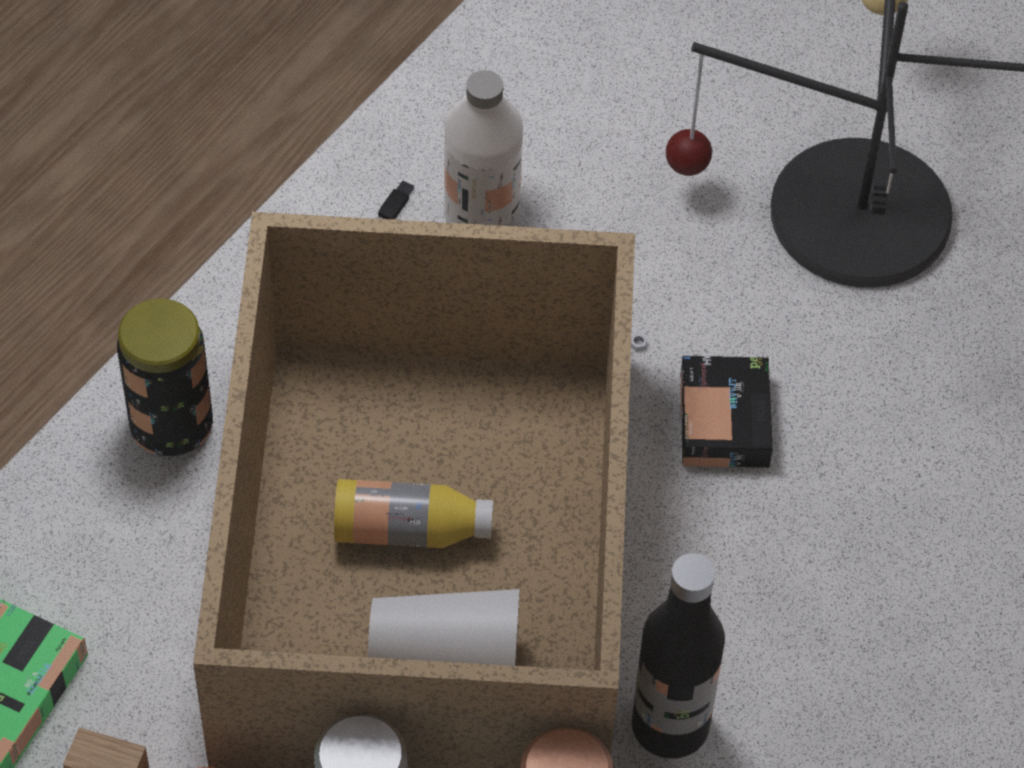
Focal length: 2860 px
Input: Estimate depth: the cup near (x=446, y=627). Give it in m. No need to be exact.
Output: 2.1
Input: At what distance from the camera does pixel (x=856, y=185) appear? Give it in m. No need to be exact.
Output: 2.5
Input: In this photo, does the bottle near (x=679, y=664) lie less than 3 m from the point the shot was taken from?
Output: Yep.
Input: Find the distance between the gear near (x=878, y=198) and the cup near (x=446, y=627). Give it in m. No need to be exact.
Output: 0.5
